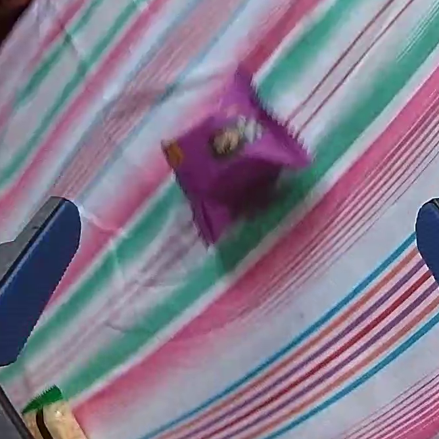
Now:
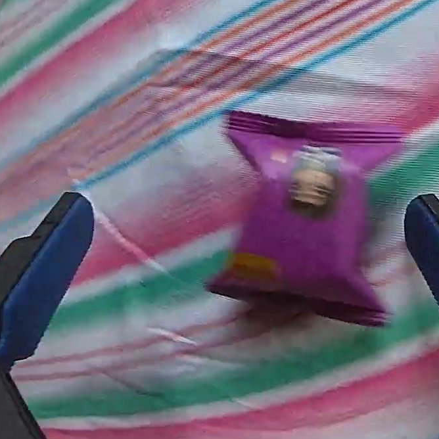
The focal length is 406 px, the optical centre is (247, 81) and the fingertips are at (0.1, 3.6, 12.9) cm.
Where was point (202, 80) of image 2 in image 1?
[128, 108]
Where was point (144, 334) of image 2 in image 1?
[123, 284]
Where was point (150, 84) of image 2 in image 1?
[104, 125]
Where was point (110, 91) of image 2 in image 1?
[83, 139]
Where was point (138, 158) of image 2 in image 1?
[105, 170]
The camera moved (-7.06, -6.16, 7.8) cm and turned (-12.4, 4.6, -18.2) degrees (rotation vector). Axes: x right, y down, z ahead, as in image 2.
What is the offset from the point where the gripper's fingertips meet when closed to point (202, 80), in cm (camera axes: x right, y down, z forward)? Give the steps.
In image 1: (128, 108)
Lens distortion: small
Corrected for the turn = (128, 108) rotated by (12.4, -4.6, 18.2) degrees = (101, -25)
Shift in y = -25 - 80 = -105 px
Pixels from centre = -25 - 81 = -106 px
Depth = (focal length × move down - pixels from centre × move ahead) / shift = (406 × (-6.16) - (-106) × 7.8) / (-105) = (-2500.96 - (-826.8)) / (-105) = -1674.16 / (-105) = 15.9 cm
Right of the camera = (x - centre x) × depth / focal length = (202 - 247) × 15.9 / 406 = -1.8 cm
Down from the camera = (y - centre y) × depth / focal length = (80 - 81) × 15.9 / 406 = 0.0 cm
From the fingertips = (right, down, depth) - fingertips = (-1.8, 0.0, 15.9) - (0.1, 3.6, 12.9) = (-1.9, -3.6, 3.0) cm
Between the fingers? no
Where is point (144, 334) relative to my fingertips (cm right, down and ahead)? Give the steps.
In image 1: (123, 284)
Lens distortion: too large to triangulate
Depth ≈ 13.7 cm
Right of the camera ≈ -4.2 cm
Down from the camera ≈ 10.2 cm
From the fingertips = (right, down, depth) - fingertips = (-4.2, 10.2, 13.7) - (0.1, 3.6, 12.9) = (-4.3, 6.6, 0.8) cm
Between the fingers? no
